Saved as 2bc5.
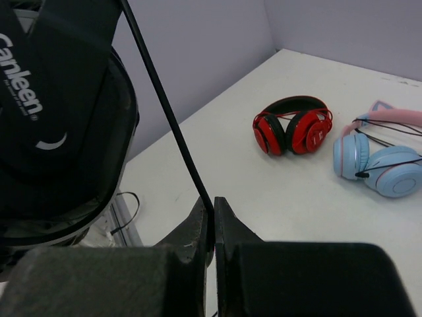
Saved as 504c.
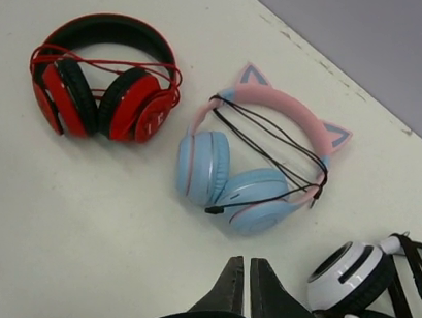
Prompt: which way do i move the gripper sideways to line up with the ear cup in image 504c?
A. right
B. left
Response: B

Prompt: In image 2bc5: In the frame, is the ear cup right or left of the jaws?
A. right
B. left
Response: A

